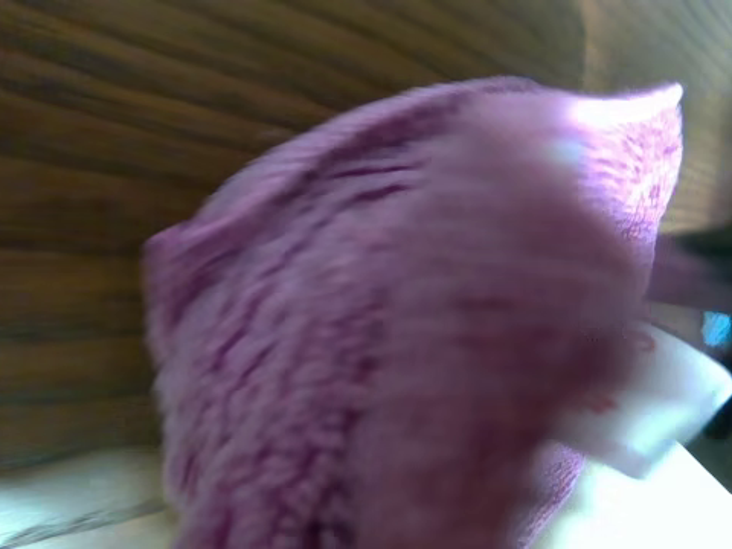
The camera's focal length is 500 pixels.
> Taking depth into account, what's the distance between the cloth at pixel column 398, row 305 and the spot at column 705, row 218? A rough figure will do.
291 mm
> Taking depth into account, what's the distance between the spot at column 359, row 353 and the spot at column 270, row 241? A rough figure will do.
23 mm
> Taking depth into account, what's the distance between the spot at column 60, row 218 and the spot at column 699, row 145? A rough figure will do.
269 mm
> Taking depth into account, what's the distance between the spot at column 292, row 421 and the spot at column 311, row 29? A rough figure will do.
61 mm
